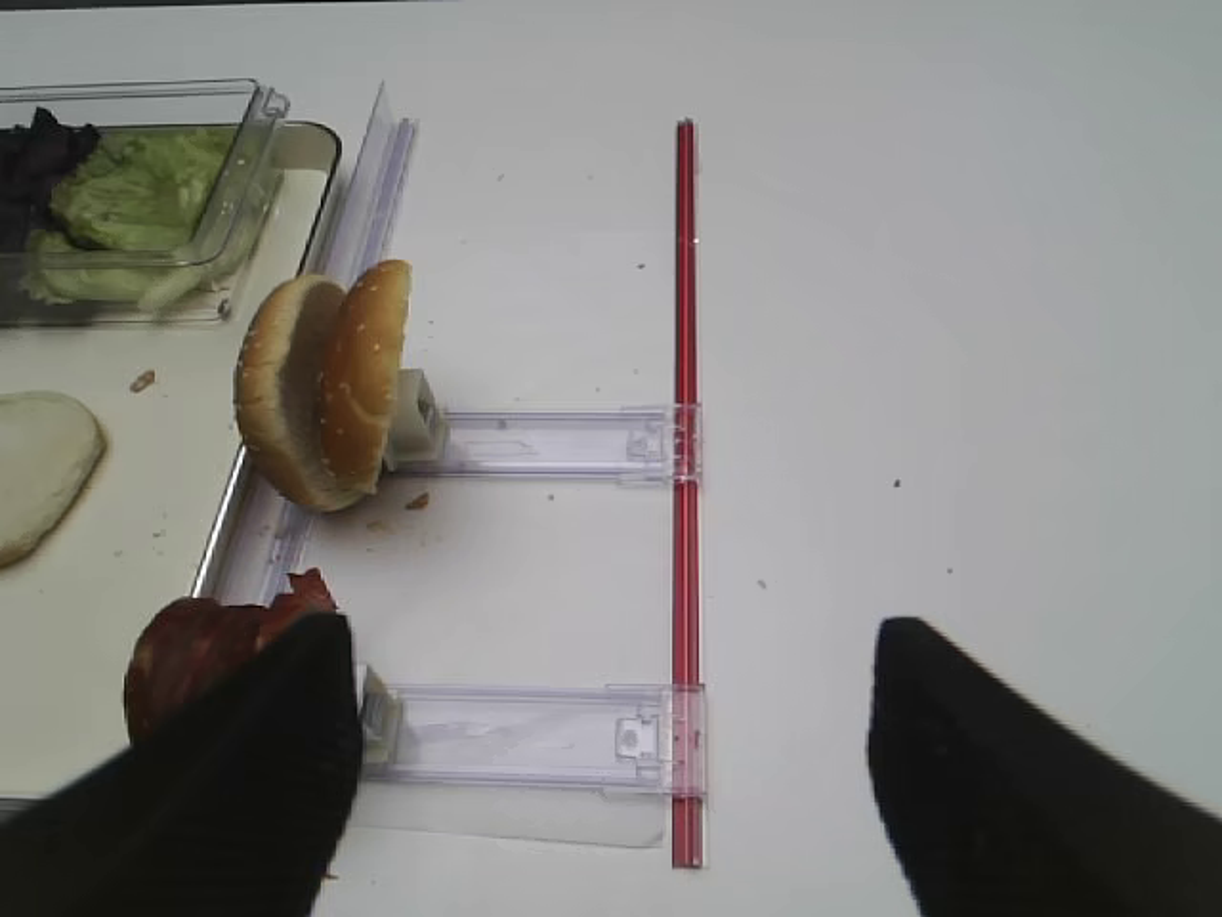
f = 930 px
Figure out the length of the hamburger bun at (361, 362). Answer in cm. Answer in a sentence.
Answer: The longest measurement of the hamburger bun at (361, 362) is around 8.3 centimeters.
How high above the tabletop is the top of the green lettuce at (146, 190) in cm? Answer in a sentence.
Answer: Measured up from the tabletop, the highest point of the green lettuce at (146, 190) is at 2.8 centimeters.
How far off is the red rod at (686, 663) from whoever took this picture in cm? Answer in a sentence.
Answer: The scene depth at the red rod at (686, 663) is 34.8 centimeters.
